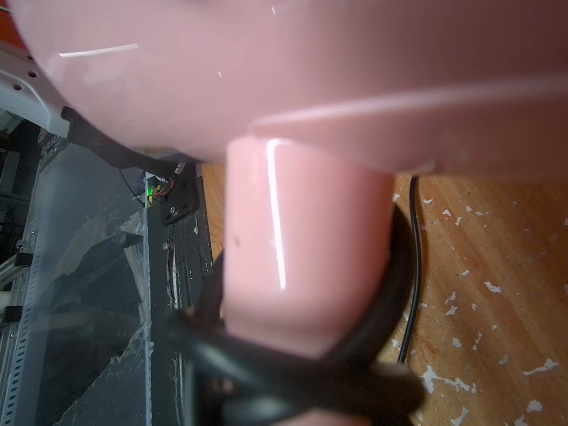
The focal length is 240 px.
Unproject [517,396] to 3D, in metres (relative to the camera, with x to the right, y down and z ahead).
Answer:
(0.164, 0.120, 0.160)

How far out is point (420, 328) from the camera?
0.643 feet

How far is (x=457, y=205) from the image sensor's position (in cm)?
20.6

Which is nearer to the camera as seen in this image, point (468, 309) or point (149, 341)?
point (468, 309)

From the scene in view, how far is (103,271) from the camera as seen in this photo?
0.433 meters

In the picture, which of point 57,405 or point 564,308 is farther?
point 57,405

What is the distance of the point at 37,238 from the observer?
1.968 ft

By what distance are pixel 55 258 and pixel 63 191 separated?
166 millimetres

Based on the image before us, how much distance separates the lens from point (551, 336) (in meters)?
0.159

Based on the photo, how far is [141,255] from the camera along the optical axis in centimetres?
39.5

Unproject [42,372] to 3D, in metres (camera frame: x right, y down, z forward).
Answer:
(-0.414, 0.257, 0.440)

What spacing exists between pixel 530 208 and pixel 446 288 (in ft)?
0.293

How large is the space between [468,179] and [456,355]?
0.138 metres

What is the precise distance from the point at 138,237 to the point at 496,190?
47.9 centimetres

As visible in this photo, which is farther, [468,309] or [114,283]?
[114,283]

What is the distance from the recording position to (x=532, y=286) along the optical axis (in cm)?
16.9

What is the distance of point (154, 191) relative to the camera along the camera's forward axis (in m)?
0.420

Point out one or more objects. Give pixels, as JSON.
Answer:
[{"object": "handle", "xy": [307, 240]}]
